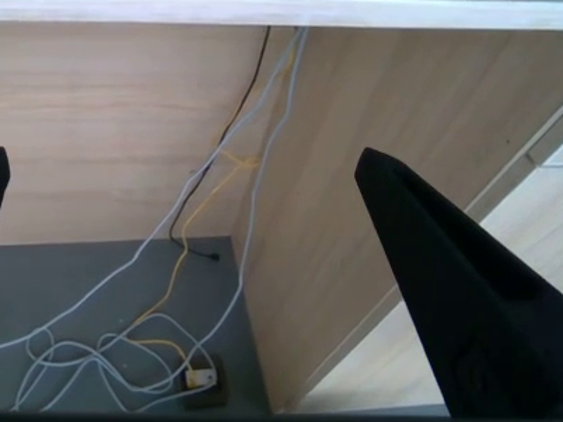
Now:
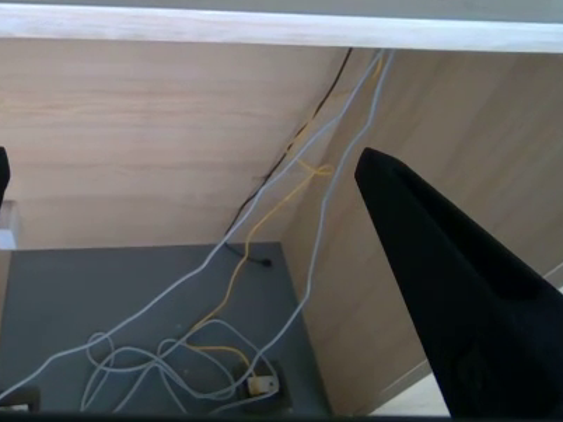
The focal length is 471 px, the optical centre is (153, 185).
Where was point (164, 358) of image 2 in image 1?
[103, 352]
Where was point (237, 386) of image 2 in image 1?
[174, 379]
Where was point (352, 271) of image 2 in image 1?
[280, 262]
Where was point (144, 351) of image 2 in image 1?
[84, 345]
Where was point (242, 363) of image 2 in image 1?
[180, 356]
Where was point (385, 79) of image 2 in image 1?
[298, 70]
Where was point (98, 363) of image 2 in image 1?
[36, 358]
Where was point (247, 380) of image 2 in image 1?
[184, 373]
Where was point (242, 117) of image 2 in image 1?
[169, 109]
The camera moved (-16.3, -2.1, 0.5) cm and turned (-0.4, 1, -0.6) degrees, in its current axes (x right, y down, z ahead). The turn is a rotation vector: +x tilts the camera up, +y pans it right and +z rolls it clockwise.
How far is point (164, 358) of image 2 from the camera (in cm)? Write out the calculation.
Match in image 1: (103, 352)
Lens distortion: small
With the camera's turn undone = (103, 352) rotated by (0.4, -1, 0.6) degrees = (93, 348)
Shift in x = 93 − 164 = -71 px
Pixels from centre = 93 − 153 = -60 px
Depth = (focal length × move right − pixels from centre × move ahead) / shift = (471 × (-16.3) − (-60) × 0.5) / (-71) = (-7677.3 − (-30)) / (-71) = -7647.3 / (-71) = 107.7 cm
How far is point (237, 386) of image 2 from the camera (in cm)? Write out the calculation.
Match in image 1: (174, 379)
Lens distortion: small
With the camera's turn undone = (174, 379) rotated by (0.4, -1, 0.6) degrees = (164, 375)
Shift in x = 164 − 237 = -73 px
Pixels from centre = 164 − 153 = 11 px
Depth = (focal length × move right − pixels from centre × move ahead) / shift = (471 × (-16.3) − 11 × 0.5) / (-73) = (-7677.3 − 5.5) / (-73) = -7682.8 / (-73) = 105.2 cm
